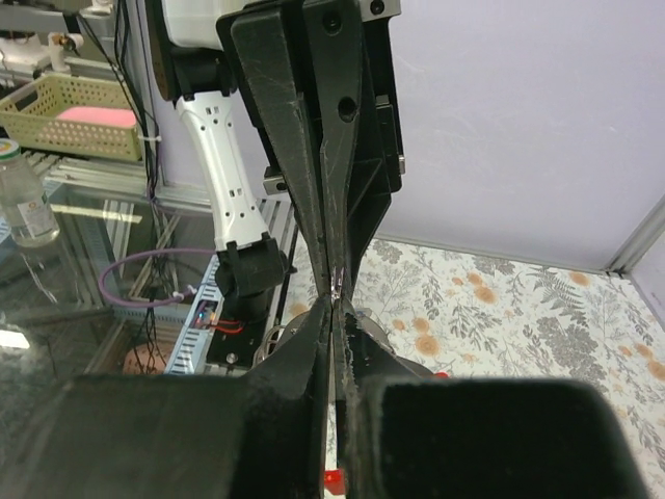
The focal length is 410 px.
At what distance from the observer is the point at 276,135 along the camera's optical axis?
171mm

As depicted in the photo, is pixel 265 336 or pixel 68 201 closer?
pixel 265 336

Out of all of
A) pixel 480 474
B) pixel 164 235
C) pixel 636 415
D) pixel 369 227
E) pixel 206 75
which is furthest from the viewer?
pixel 164 235

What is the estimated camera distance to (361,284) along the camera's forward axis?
72.0 cm

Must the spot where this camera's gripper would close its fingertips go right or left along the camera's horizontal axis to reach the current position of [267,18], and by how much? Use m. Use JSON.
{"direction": "left", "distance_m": 0.025}

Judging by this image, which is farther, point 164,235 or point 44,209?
point 164,235

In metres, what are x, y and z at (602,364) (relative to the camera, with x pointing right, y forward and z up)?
(0.442, 0.668, -0.183)

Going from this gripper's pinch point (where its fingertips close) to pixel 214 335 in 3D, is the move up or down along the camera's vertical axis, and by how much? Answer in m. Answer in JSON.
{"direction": "down", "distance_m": 0.100}

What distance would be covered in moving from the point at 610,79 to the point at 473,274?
39.5cm

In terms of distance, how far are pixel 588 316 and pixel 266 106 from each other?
785 mm

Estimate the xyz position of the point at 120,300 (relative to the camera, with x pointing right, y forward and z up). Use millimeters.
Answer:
(-320, 598, -69)

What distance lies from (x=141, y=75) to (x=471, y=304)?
0.694 metres

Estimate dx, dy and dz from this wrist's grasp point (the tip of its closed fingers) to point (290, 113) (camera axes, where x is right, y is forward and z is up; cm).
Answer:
(-1.8, 1.8, 7.6)

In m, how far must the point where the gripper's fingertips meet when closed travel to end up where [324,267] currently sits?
0.021

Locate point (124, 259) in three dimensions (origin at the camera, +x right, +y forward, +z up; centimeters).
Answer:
(-35.6, 67.8, -0.9)

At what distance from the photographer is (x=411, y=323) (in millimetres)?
669

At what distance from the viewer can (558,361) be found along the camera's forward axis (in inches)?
25.93

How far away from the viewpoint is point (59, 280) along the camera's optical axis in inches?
24.65

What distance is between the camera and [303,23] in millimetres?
156

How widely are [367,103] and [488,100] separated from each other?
60.2 centimetres

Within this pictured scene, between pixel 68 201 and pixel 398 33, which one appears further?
pixel 68 201

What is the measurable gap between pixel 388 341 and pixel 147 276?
0.401 metres

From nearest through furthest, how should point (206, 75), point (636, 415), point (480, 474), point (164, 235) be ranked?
1. point (480, 474)
2. point (206, 75)
3. point (636, 415)
4. point (164, 235)

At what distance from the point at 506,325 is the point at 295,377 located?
2.288 ft

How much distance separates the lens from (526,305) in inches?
29.27

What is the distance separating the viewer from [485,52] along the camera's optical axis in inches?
25.41

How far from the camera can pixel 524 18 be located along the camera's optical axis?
61.0cm
